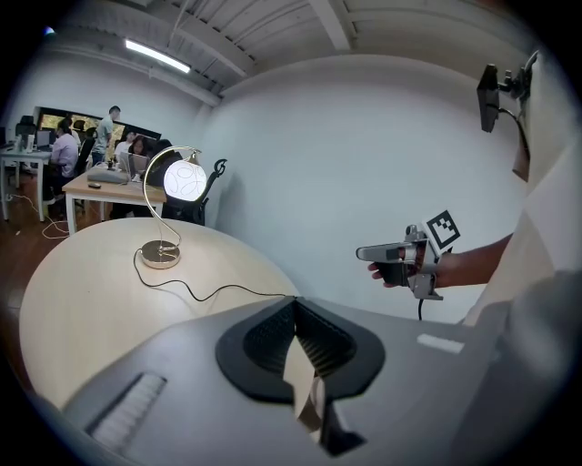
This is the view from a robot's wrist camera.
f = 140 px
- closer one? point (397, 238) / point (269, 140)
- point (397, 238)
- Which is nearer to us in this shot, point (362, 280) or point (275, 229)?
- point (362, 280)
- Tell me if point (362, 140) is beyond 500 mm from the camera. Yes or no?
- yes
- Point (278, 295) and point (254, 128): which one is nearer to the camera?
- point (278, 295)
